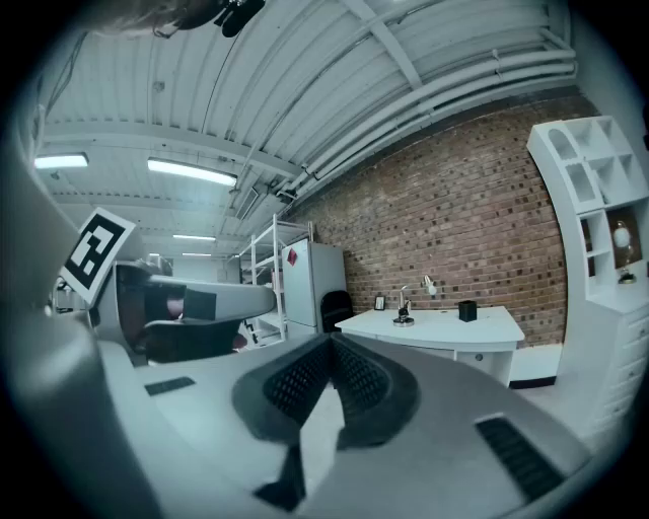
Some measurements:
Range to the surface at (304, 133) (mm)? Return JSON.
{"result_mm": 1591}
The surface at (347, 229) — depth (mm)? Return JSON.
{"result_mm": 1855}
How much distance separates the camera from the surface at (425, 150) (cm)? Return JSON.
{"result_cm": 116.2}
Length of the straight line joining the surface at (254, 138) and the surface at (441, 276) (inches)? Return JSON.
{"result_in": 103.1}
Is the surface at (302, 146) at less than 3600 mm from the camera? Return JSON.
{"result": true}
